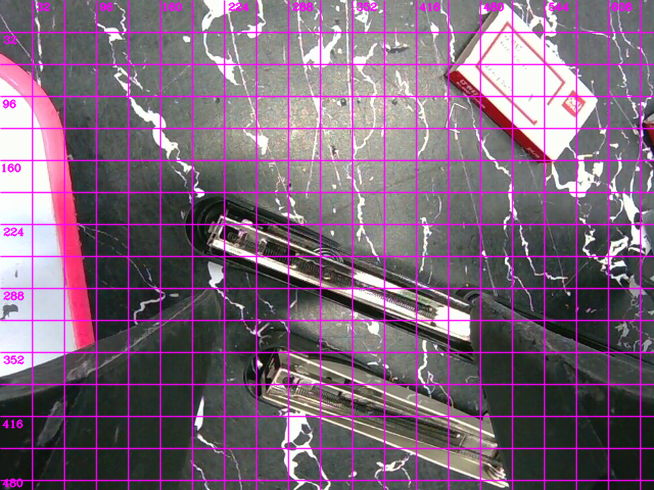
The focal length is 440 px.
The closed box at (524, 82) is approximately 4.2 cm in width.
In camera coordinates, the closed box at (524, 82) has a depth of 20.8 cm.
